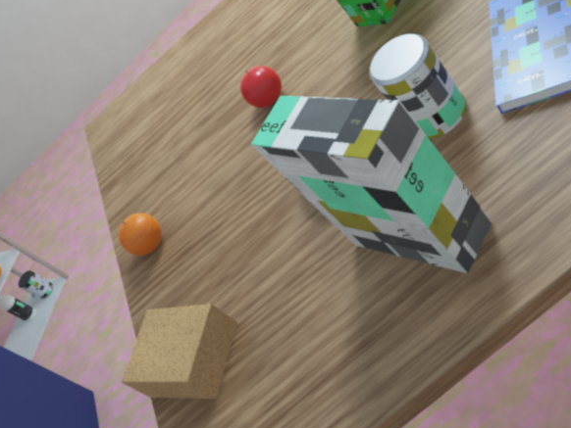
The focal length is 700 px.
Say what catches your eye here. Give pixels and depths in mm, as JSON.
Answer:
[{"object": "can", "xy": [419, 84], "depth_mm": 760}, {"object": "box", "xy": [181, 353], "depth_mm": 810}]

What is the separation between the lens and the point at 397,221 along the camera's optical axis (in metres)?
0.668

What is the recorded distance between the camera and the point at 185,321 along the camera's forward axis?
32.88 inches

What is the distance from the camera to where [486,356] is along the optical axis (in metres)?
0.667

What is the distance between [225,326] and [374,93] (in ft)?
1.214

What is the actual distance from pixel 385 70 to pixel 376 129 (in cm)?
21.2

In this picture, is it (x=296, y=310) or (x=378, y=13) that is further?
(x=378, y=13)

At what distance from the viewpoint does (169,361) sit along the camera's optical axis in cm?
81.4

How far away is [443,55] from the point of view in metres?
0.899

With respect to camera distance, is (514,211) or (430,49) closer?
(514,211)

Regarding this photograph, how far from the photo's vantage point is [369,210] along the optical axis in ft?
2.228

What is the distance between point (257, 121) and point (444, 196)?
480 millimetres

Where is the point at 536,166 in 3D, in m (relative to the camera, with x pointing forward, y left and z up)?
(0.720, -0.259, 0.050)

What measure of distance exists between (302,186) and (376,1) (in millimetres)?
401

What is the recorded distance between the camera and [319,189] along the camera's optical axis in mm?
700

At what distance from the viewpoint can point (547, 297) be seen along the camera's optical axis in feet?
2.124

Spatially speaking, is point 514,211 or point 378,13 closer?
point 514,211

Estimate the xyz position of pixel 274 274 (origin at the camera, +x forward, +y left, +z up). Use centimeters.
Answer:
(86.6, 1.4, -7.5)
